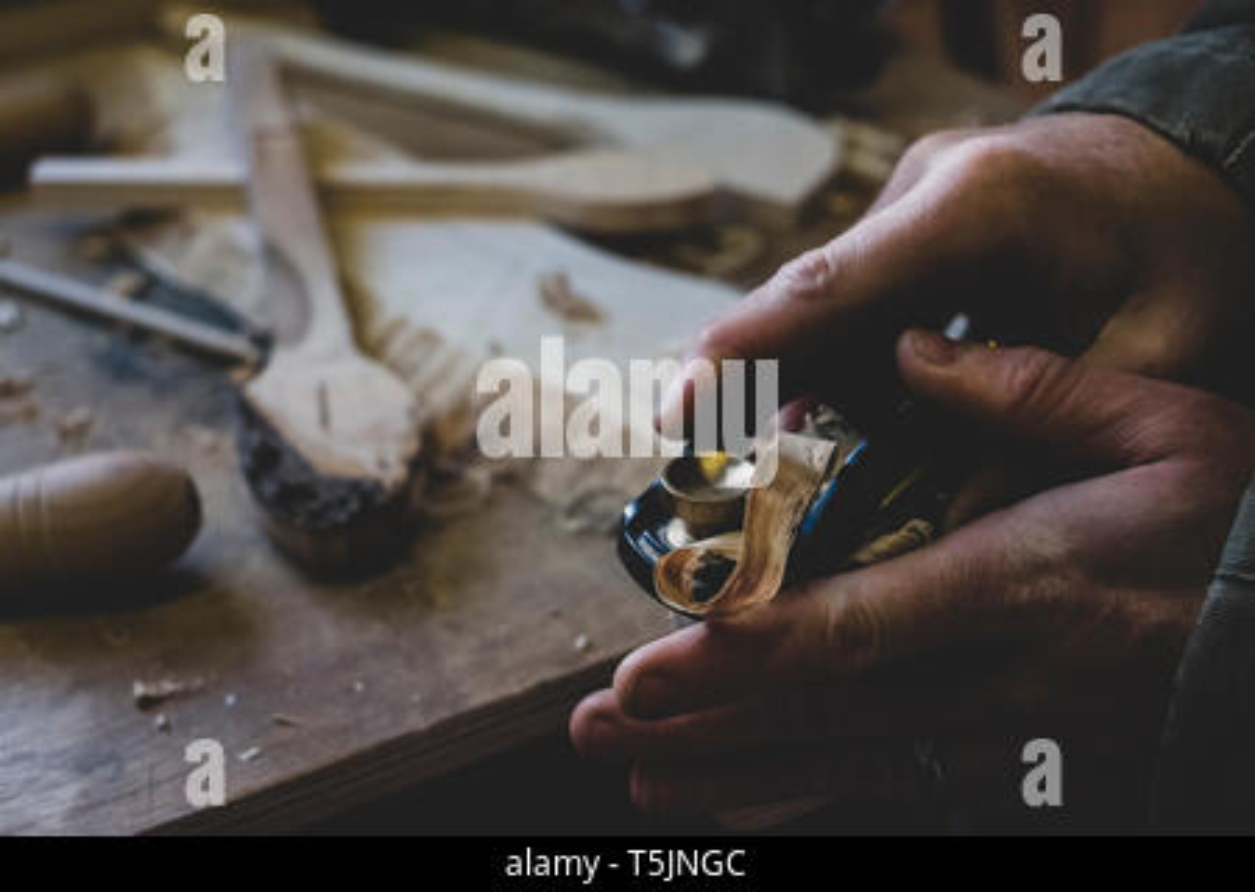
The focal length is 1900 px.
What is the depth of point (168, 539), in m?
0.53
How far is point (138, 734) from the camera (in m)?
0.51
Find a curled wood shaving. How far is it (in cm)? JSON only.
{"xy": [754, 539], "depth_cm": 45.3}
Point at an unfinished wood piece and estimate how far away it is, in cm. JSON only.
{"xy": [411, 188], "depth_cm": 68.0}
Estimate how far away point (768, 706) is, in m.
0.50
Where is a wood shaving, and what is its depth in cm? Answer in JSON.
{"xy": [896, 542], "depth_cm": 47.4}
